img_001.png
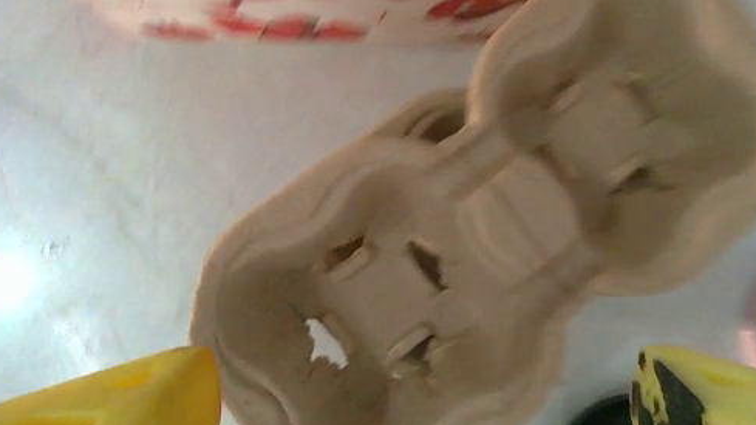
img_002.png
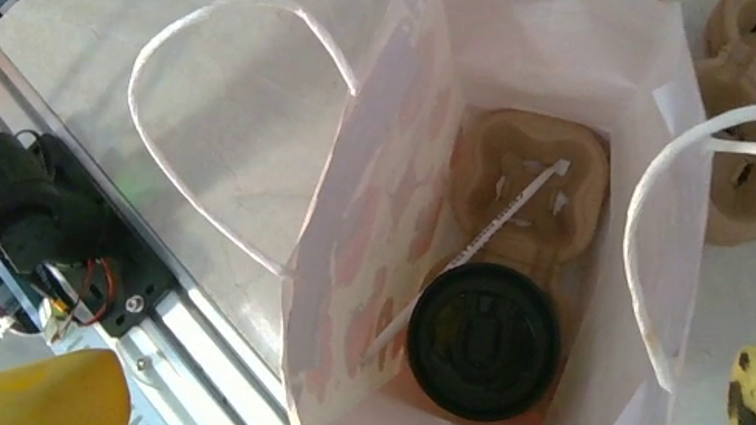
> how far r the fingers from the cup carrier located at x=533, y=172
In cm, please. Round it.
Around 40 cm
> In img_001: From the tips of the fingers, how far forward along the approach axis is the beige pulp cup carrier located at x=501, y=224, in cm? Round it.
Around 10 cm
